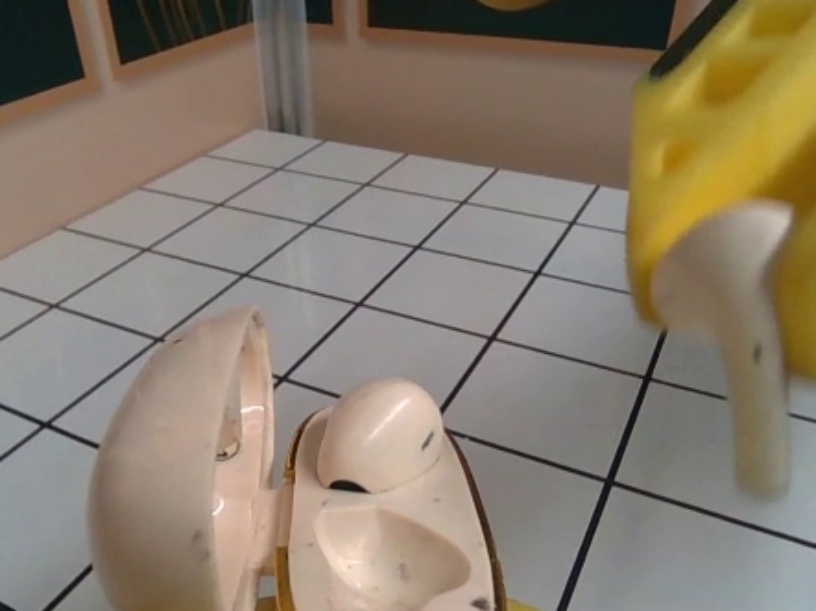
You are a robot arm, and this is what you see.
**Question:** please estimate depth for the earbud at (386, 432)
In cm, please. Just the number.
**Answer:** 8.6

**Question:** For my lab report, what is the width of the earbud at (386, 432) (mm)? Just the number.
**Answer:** 15

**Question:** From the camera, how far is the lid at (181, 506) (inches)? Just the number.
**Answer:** 2.3

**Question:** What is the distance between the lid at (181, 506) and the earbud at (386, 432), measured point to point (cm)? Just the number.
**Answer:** 3.3

